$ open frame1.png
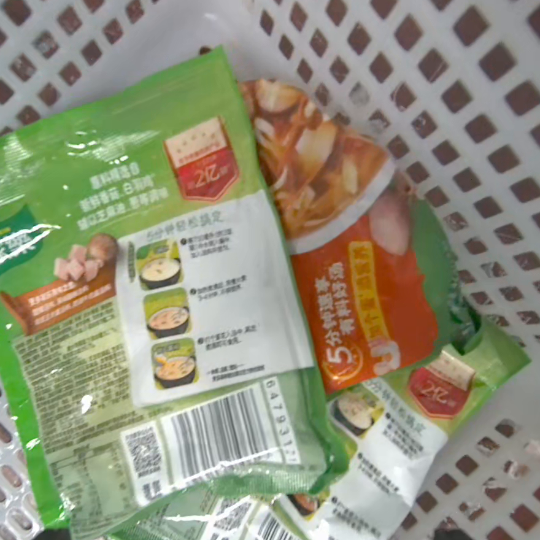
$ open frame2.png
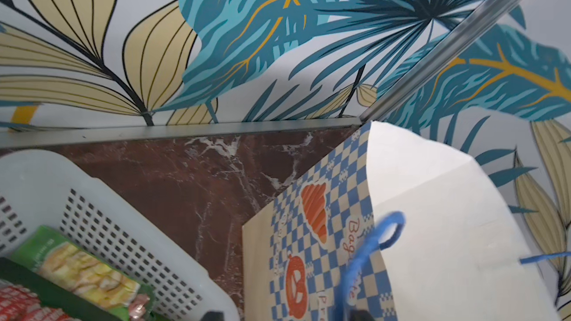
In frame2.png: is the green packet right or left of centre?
left

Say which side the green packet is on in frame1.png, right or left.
left

